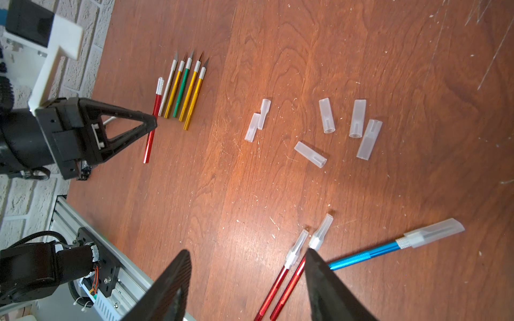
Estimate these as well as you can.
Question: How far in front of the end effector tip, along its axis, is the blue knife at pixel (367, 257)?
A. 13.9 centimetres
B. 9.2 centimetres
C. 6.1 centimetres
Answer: C. 6.1 centimetres

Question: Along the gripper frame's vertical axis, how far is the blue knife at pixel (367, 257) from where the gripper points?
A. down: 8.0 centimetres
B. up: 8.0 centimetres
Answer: A. down: 8.0 centimetres

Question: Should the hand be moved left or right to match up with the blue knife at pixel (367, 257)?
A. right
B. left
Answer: A. right

